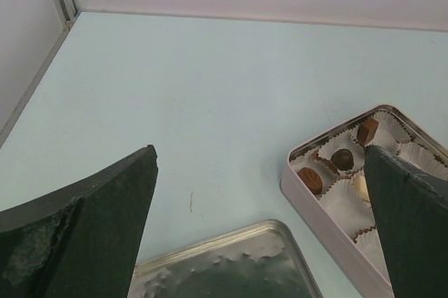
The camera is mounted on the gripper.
the paper cup at (340, 202) left or right of hand = Right.
depth at the paper cup at (340, 202) = 41 cm.
